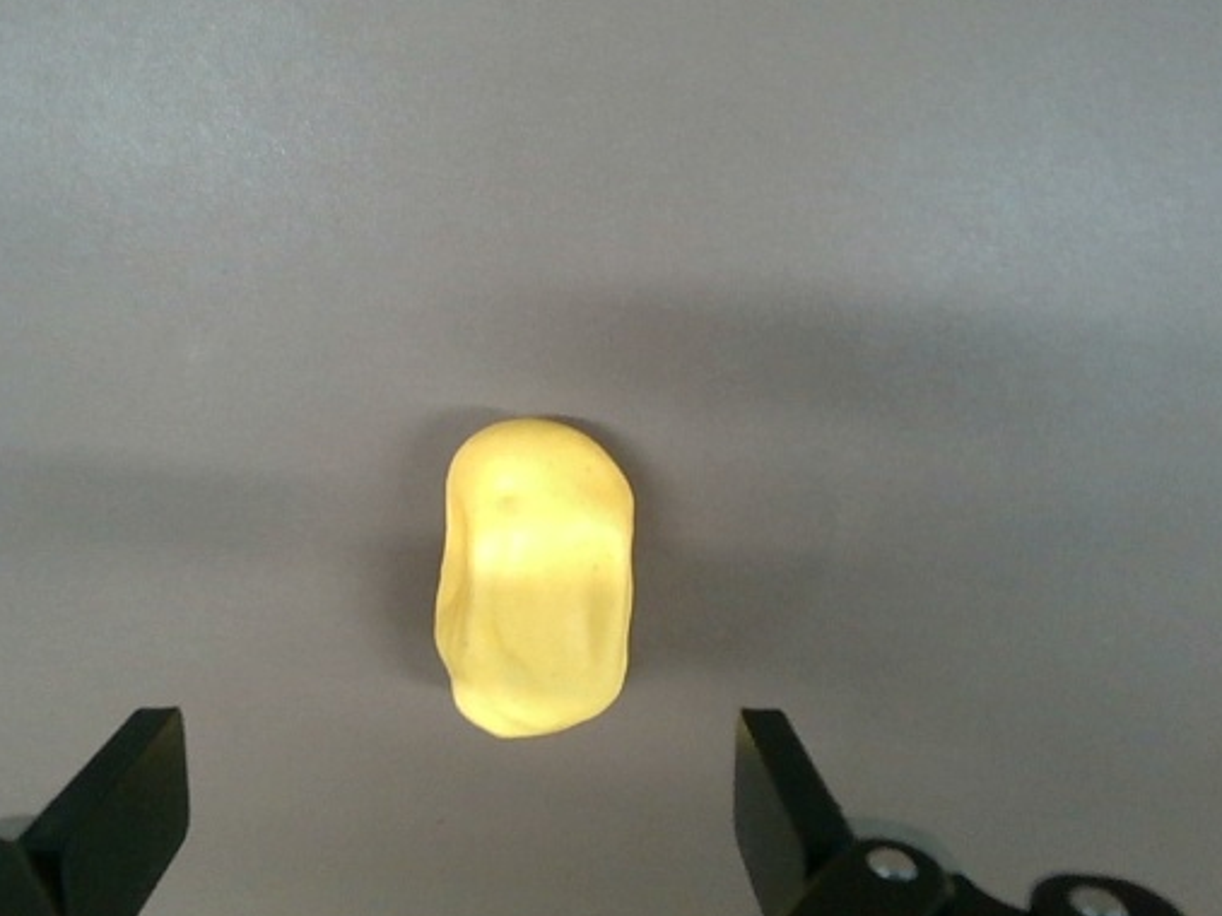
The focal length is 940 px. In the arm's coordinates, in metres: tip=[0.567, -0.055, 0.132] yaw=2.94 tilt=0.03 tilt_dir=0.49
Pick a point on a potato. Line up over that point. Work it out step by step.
Potato: pixel (536, 577)
Spot straight below the gripper: (488, 626)
Offset right in the picture ≈ 0.013 m
Offset up in the picture ≈ 0.013 m
Picture right, in the arm's axes = (cos(yaw), sin(yaw)) = (cos(2.94), sin(2.94)) = (-0.980, 0.200)
Picture up, in the arm's axes = (-sin(yaw), cos(yaw)) = (-0.200, -0.980)
Move = offset right * picture right + offset up * picture up = 0.013 * (-0.980, 0.200) + 0.013 * (-0.200, -0.980) = (-0.015, -0.010) m
Target = tip + move = (0.567, -0.055) + (-0.015, -0.010) = (0.552, -0.065) m
Length of the move = sqrt((-0.015)^2 + (-0.010)^2) = 0.018 m
Already lined up (within 0.02 m)? 0.018 < 0.02, so yes
